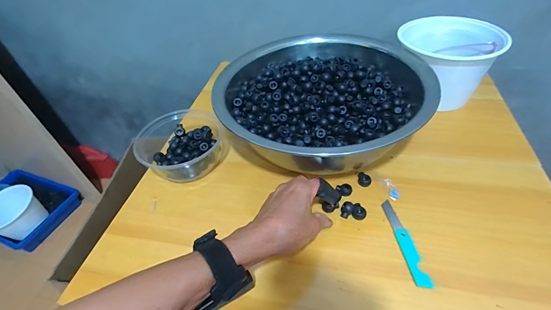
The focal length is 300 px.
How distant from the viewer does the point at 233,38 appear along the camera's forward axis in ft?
2.433

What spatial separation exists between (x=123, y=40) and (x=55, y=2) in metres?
0.176

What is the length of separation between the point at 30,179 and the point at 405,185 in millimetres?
1309

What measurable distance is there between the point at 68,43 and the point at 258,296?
0.875 metres

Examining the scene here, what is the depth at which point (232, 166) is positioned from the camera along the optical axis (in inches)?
19.27

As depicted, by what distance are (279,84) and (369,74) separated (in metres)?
0.152

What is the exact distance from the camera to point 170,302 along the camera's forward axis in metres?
0.228

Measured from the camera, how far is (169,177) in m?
0.466

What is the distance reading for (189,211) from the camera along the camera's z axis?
0.435m

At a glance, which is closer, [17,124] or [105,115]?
[105,115]

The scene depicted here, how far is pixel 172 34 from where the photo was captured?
31.10 inches

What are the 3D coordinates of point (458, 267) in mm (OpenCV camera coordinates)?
(206, 127, 334)

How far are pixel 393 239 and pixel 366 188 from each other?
84 millimetres

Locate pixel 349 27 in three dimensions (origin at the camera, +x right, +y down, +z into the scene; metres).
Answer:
(0.173, -0.299, 0.696)

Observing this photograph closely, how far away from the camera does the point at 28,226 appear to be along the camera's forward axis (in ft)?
3.107

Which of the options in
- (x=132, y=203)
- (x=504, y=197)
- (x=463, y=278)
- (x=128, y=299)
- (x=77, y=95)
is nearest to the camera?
(x=128, y=299)

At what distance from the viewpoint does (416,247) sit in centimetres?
35.8

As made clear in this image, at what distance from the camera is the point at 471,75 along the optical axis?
0.497 meters

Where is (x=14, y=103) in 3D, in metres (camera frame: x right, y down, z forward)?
(-0.901, -0.176, 1.023)

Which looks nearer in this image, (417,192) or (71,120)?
(417,192)

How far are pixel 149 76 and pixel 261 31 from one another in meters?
0.373

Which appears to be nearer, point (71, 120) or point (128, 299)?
point (128, 299)

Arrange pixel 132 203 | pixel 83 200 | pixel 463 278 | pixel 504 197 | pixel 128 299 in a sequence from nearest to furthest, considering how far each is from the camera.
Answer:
pixel 128 299 < pixel 463 278 < pixel 504 197 < pixel 132 203 < pixel 83 200
